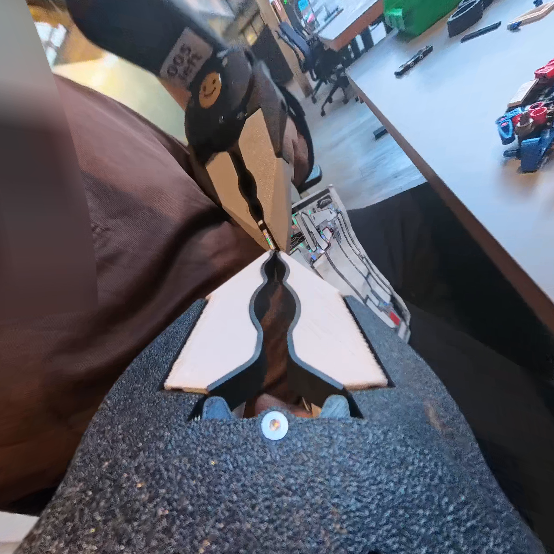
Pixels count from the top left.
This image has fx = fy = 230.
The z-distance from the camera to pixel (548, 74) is 7 inches.
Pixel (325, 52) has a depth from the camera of 107 inches.
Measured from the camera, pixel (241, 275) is 4 inches away.
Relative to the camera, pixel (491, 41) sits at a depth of 12 inches.
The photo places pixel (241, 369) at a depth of 3 inches.
